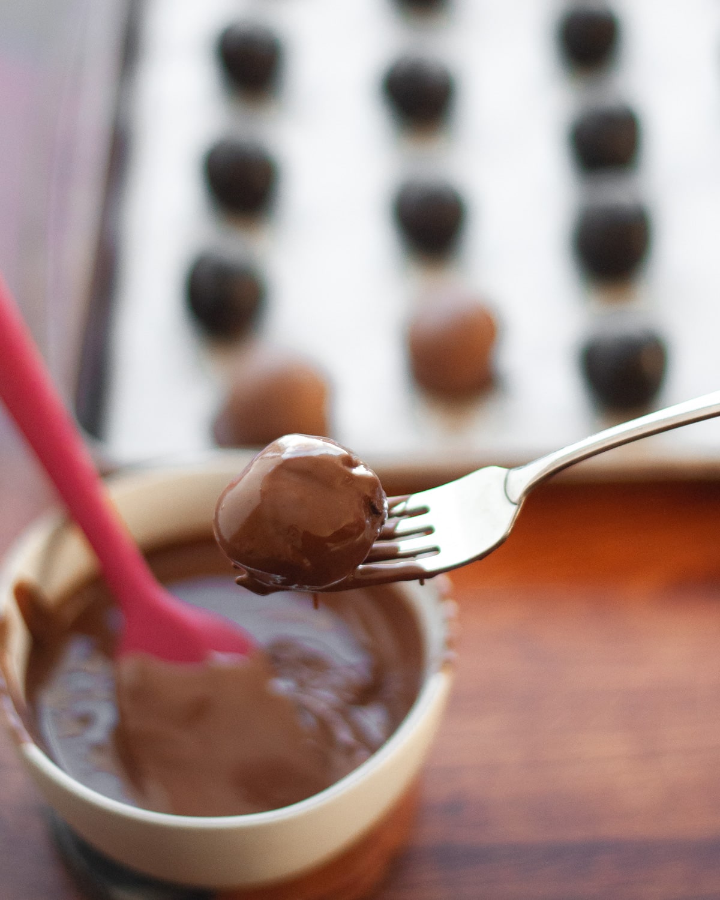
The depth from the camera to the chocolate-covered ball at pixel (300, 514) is 29.7 cm.
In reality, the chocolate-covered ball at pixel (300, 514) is 3.5 cm wide.
